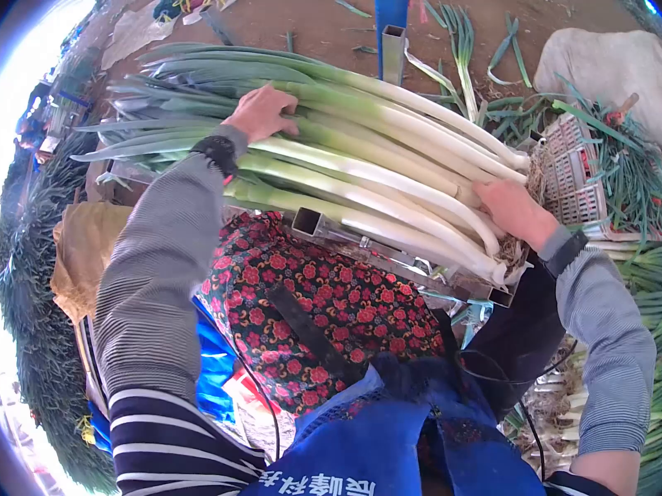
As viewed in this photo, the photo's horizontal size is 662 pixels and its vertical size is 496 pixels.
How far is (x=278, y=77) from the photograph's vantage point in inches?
14.22

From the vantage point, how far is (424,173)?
1.218 feet

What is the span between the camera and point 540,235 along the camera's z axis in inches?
9.43

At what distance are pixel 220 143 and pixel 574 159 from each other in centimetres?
86.1

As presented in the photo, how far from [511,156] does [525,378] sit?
0.366 meters

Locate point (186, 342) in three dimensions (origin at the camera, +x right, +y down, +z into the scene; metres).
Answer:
(-0.108, 0.069, 0.158)

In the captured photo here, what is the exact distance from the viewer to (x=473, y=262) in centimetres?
32.1

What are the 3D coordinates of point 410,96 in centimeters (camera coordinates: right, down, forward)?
(12.4, -25.0, 35.0)

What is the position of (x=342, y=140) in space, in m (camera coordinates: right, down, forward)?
(0.016, -0.174, 0.387)

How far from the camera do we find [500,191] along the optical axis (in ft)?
0.936

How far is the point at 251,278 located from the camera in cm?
35.2

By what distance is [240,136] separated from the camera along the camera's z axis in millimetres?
269

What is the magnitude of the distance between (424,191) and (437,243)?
75mm

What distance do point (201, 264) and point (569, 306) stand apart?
409 millimetres

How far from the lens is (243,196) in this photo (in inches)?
14.69

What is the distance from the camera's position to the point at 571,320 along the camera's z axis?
0.630ft
